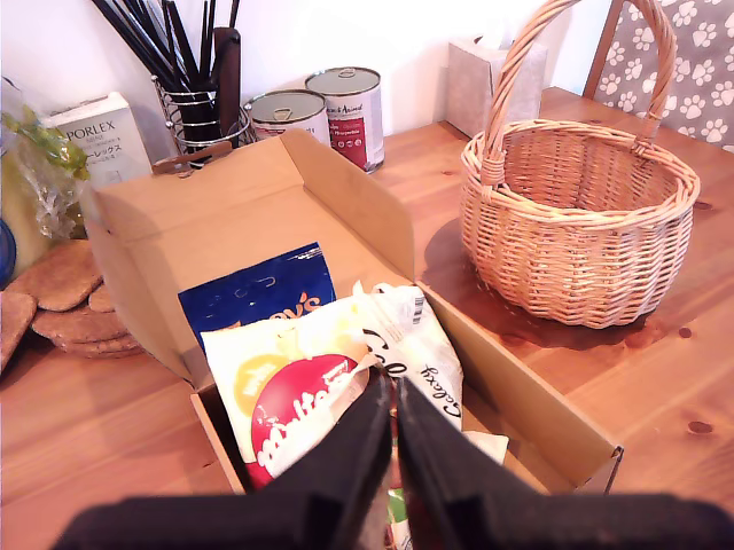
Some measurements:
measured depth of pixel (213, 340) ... 0.36 m
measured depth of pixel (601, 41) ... 0.87 m
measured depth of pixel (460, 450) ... 0.09 m
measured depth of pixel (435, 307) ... 0.40 m
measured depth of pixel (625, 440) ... 0.38 m
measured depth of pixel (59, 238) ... 0.53 m
